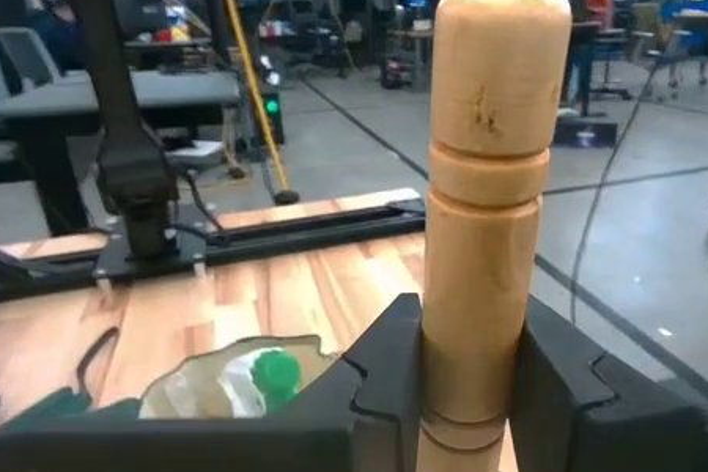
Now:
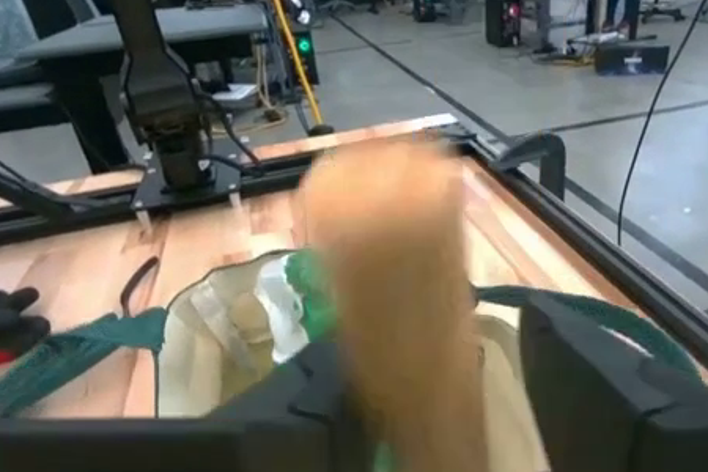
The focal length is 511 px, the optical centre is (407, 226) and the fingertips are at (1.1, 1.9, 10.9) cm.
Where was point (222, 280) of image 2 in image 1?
[194, 370]
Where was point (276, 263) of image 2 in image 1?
[242, 359]
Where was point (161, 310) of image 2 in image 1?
[134, 400]
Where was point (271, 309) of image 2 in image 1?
[235, 400]
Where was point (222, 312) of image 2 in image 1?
[193, 401]
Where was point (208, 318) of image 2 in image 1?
[180, 407]
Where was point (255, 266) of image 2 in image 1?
[224, 357]
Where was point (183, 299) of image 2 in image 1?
[157, 389]
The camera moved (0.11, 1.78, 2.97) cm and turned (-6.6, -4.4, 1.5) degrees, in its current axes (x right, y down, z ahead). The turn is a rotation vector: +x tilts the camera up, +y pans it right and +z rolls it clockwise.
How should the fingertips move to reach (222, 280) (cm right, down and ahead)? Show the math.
In image 1: (194, 370)
Lens distortion: small
Without the rotation = (194, 370) rotated by (6.6, 4.4, -1.5) degrees = (246, 310)
Parallax in y = 310 - 280 = 30 px
Pixels from centre = 310 - 226 = 84 px
Depth = (focal length * move down - pixels from centre * move ahead) / parallax = (511 * 1.78 - 84 * 2.97) / 30 = (909.58 - 249.48) / 30 = 660.1 / 30 = 22.0 cm
Right of the camera = (x - centre x) * depth / focal length = (222 - 407) * 22.0 / 511 = -8.0 cm
Down from the camera = (y - centre y) * depth / focal length = (280 - 226) * 22.0 / 511 = 2.3 cm
From the fingertips = (right, down, depth) - fingertips = (-8.0, 2.3, 22.0) - (1.1, 1.9, 10.9) = (-9.1, 0.4, 11.1) cm
Would closing now pinch that exact spot? no
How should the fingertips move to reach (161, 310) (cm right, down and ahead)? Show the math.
In image 1: (134, 400)
Lens distortion: small
Without the rotation = (134, 400) rotated by (6.6, 4.4, -1.5) degrees = (194, 338)
Parallax in x = 194 - 161 = 33 px
Pixels from centre = 194 - 407 = -213 px
Depth = (focal length * move right - pixels from centre * move ahead) / parallax = (511 * 0.11 - (-213) * 2.97) / 33 = (56.21 - (-632.61)) / 33 = 688.82 / 33 = 20.9 cm
Right of the camera ≈ -10.2 cm
Down from the camera ≈ 3.5 cm
From the fingertips = (right, down, depth) - fingertips = (-10.2, 3.5, 20.9) - (1.1, 1.9, 10.9) = (-11.3, 1.6, 10.0) cm
Would closing now pinch that exact spot? no
